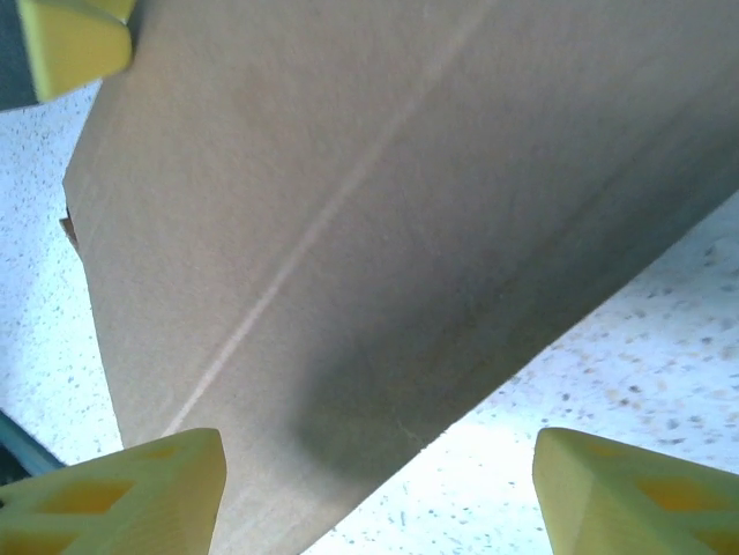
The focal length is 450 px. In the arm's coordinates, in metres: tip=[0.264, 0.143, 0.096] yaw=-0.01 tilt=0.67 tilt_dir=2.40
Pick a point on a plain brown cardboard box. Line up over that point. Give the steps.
Plain brown cardboard box: pixel (344, 207)
Going straight down, the gripper lands at: (385, 445)
Gap right in the picture ≈ -0.012 m
Gap up in the picture ≈ 0.051 m
Picture right, in the arm's axes = (cos(yaw), sin(yaw)) = (cos(-0.01), sin(-0.01)) = (1.000, -0.010)
Picture up, in the arm's axes = (-sin(yaw), cos(yaw)) = (0.010, 1.000)
Move = gap right × picture right + gap up × picture up = -0.012 × (1.000, -0.010) + 0.051 × (0.010, 1.000) = (-0.011, 0.051) m
Target = tip + move = (0.264, 0.143) + (-0.011, 0.051) = (0.253, 0.194) m
Distance to move = √((-0.011)² + 0.051²) = 0.052 m
Lined up before the move (within 0.02 m)? 0.052 ≥ 0.02, so no
